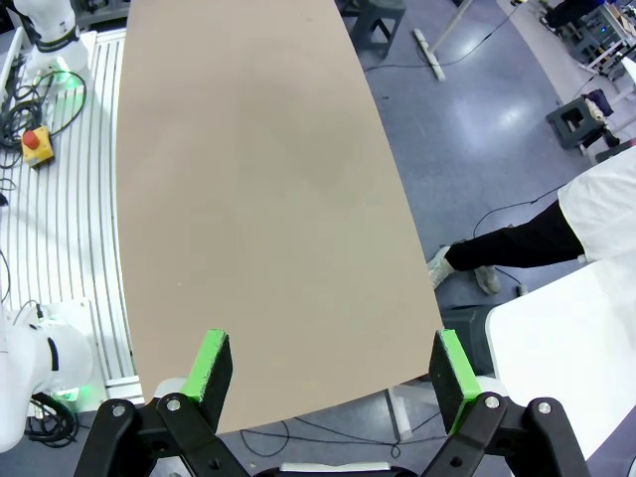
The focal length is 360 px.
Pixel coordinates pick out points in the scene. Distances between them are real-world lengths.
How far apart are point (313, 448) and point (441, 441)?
66.2 cm

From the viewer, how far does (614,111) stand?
2879 millimetres

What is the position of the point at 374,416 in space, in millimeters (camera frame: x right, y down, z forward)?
(244, 770, 1492)

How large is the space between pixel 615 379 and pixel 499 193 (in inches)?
57.51

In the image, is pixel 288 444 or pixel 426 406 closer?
pixel 288 444

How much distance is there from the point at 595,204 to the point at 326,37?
3.136 ft

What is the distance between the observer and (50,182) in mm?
699

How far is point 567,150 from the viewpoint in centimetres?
249.6

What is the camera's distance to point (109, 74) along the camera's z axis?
0.807m

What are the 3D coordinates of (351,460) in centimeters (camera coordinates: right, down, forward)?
(14.0, 95.9, 141.1)

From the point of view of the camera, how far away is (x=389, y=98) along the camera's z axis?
6.685ft

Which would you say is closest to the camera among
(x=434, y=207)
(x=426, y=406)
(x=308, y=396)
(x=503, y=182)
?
(x=308, y=396)

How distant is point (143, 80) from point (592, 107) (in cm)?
298.2

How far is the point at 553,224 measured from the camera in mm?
1068

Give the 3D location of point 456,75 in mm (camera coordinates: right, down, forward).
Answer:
(1001, -1257, 2301)

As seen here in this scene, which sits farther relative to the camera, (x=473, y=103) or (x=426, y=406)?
(x=473, y=103)

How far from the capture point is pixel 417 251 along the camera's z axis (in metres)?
0.751

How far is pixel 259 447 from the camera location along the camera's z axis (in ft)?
4.378

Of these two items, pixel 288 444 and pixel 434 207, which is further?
pixel 434 207

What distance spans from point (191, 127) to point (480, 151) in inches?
78.42

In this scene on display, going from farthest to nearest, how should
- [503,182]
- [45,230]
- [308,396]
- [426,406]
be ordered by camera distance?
[503,182]
[426,406]
[45,230]
[308,396]

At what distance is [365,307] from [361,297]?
0.021m

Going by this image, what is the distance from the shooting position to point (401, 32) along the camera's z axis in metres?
2.278
